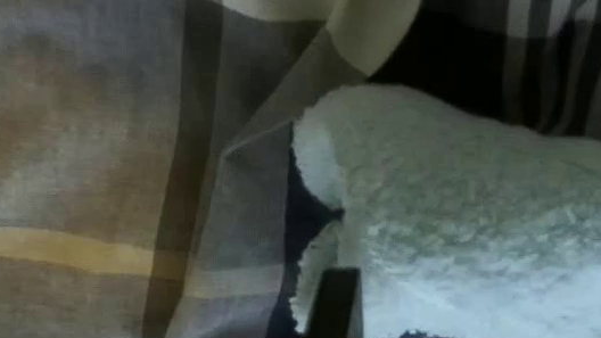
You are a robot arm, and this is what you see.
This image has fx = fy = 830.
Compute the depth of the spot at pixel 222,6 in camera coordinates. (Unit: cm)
It's 21.0cm away.

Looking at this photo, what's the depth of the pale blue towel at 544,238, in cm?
I'd say 18.1cm.

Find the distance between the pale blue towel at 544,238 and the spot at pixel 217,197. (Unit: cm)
My estimate is 9.1cm.

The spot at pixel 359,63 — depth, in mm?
About 206mm from the camera.

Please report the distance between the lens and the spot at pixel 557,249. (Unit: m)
0.181m.

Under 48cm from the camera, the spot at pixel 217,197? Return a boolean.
true

